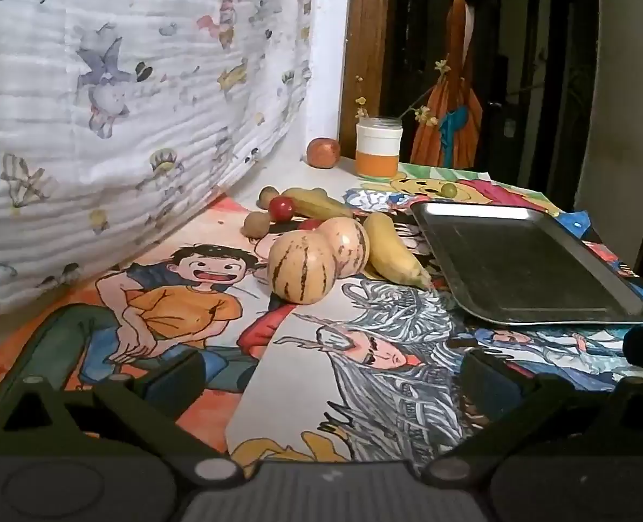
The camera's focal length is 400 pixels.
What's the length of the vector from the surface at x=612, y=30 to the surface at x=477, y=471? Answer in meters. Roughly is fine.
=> 1.91
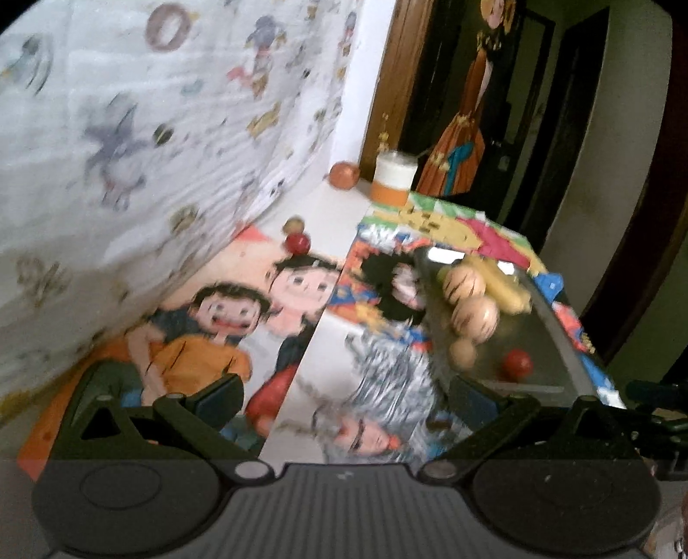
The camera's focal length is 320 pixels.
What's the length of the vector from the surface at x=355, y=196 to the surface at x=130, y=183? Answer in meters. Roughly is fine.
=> 0.52
